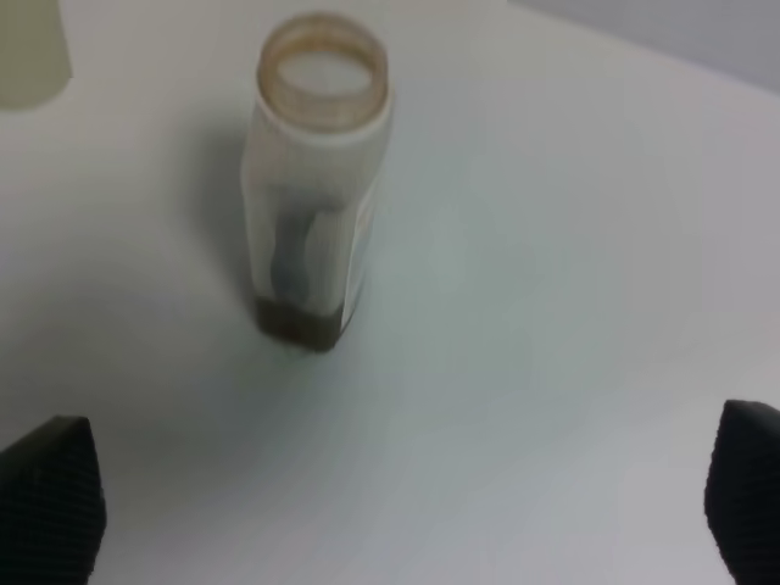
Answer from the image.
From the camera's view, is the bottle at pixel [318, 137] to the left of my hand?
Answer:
yes
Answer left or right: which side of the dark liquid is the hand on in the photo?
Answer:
right
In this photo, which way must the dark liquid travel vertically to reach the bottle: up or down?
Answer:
up
